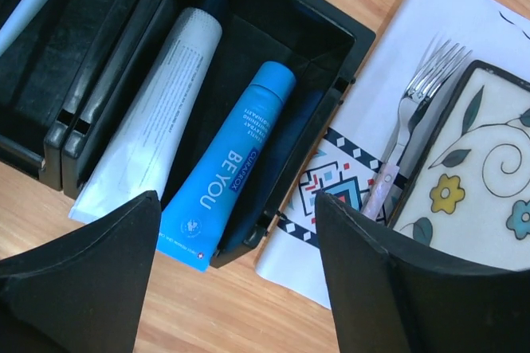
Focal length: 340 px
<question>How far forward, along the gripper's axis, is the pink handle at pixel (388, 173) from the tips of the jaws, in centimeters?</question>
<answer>approximately 8.6 centimeters</answer>
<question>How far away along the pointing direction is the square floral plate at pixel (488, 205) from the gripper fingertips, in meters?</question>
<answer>approximately 0.072 meters</answer>
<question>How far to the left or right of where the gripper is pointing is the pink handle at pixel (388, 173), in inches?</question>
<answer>5.0 inches to the right</answer>
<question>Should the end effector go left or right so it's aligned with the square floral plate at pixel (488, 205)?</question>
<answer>right</answer>
